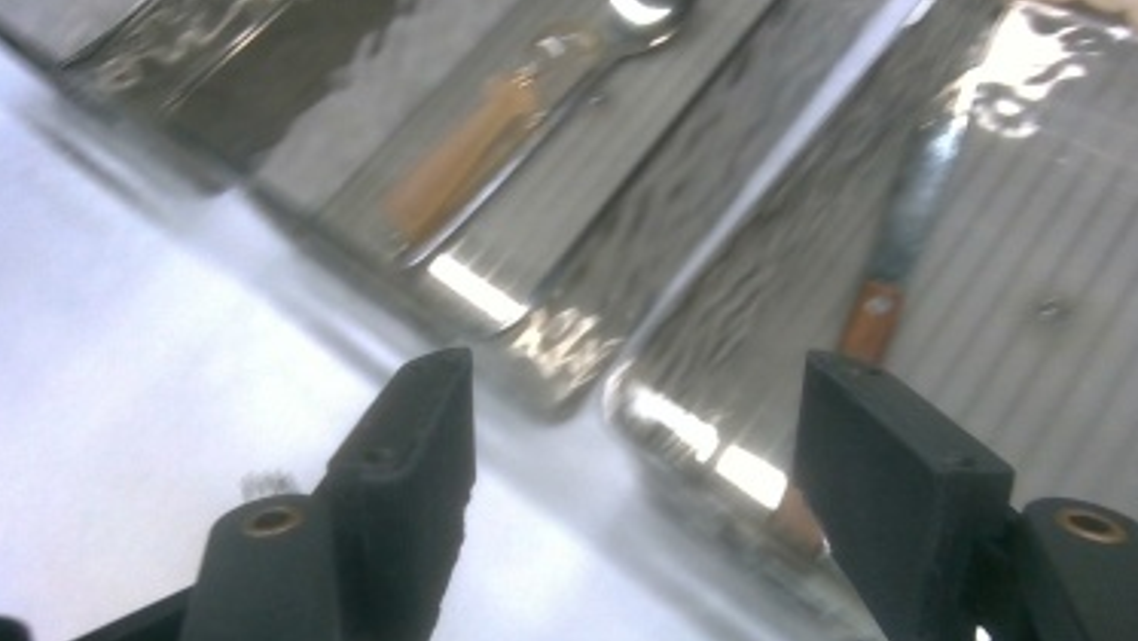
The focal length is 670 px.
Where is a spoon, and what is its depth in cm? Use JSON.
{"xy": [440, 193], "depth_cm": 26.8}
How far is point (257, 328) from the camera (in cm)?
26.8
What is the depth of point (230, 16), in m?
0.265
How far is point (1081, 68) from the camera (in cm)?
25.3
